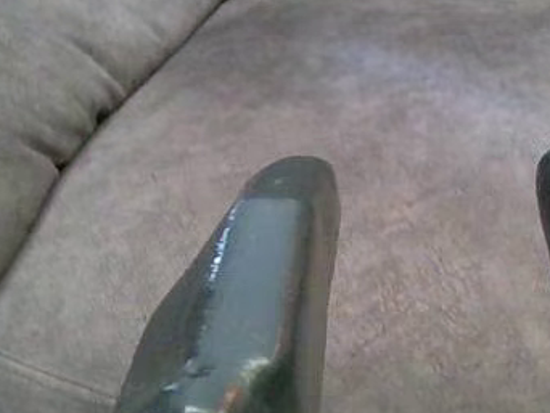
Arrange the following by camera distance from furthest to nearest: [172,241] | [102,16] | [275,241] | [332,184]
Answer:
[102,16], [172,241], [332,184], [275,241]

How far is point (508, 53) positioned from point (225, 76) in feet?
0.696

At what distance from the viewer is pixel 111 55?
486 millimetres

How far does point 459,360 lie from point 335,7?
1.261ft

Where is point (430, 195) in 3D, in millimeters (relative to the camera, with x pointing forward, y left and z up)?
(359, -87, 7)

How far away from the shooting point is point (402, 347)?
1.037ft

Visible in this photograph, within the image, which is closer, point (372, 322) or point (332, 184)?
point (332, 184)

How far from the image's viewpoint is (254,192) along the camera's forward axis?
0.253 feet

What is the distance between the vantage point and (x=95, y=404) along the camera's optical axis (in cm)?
34.0

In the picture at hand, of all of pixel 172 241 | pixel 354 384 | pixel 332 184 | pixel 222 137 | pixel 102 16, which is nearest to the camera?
pixel 332 184

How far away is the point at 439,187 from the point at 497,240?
46 mm

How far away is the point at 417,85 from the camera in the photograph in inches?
17.24

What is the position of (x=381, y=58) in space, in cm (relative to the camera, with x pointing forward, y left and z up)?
(47.7, -8.0, 11.0)

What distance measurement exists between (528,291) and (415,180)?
0.295 feet

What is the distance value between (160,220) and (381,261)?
12.8 centimetres

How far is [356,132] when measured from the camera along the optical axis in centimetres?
40.4

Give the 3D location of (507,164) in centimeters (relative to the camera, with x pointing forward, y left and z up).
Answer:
(36.7, -13.6, 2.5)

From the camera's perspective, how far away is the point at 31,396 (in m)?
0.348

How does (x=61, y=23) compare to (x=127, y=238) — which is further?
(x=61, y=23)

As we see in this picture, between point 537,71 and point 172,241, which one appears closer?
point 172,241

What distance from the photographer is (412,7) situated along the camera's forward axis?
574 millimetres

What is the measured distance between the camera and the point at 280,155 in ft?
1.305

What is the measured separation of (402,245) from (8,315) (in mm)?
211
